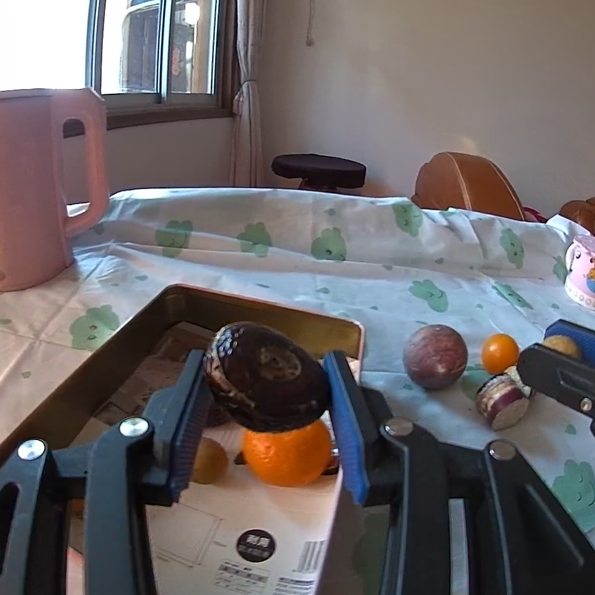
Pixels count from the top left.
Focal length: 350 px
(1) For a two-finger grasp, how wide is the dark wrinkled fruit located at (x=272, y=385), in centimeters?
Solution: ~4.0 centimeters
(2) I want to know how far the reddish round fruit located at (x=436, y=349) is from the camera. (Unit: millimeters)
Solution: ~220 millimeters
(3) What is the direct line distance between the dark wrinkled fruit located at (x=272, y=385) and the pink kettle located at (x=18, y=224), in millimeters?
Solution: ~342 millimeters
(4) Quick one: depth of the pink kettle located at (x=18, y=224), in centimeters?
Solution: ~30.2 centimeters
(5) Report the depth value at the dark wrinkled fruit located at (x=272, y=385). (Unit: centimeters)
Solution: ~9.9 centimeters
